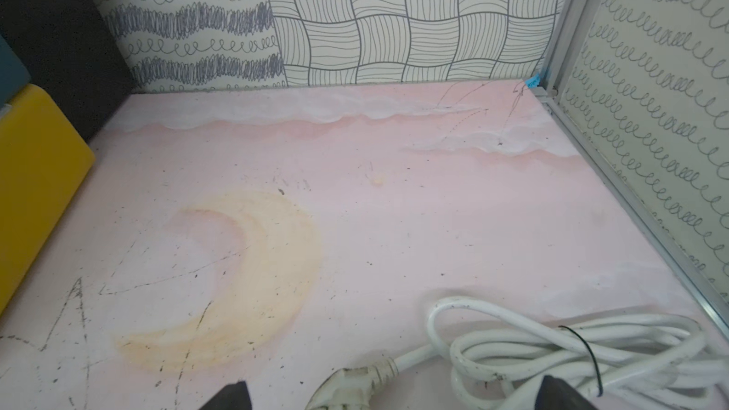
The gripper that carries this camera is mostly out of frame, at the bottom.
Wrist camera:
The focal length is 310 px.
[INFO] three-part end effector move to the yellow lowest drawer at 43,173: Left: 28 cm; up: 1 cm; forward: 17 cm
